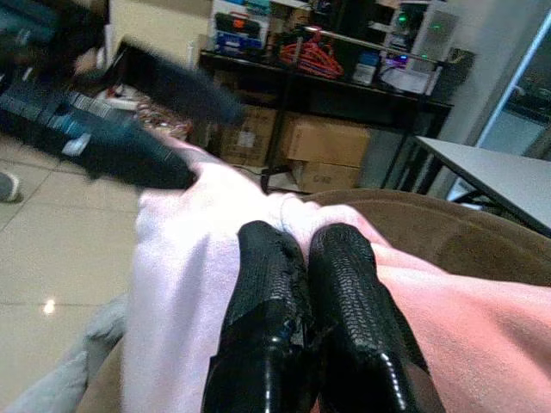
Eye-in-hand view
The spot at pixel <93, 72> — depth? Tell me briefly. The spot at pixel <93, 72> sits 0.181 meters from the camera.
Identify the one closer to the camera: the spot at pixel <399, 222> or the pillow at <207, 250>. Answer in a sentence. Of the spot at pixel <399, 222> and the pillow at <207, 250>, the shallower in depth is the pillow at <207, 250>.
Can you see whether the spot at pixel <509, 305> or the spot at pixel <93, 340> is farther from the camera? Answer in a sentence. As for the spot at pixel <509, 305> and the spot at pixel <93, 340>, the farther away is the spot at pixel <93, 340>.
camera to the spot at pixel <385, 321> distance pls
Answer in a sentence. The distance between the lens and the spot at pixel <385, 321> is 0.061 meters.
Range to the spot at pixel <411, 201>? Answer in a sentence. The distance from the camera to the spot at pixel <411, 201> is 0.663 meters.
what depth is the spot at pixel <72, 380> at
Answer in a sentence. The spot at pixel <72, 380> lies at roughly 0.566 meters from the camera.
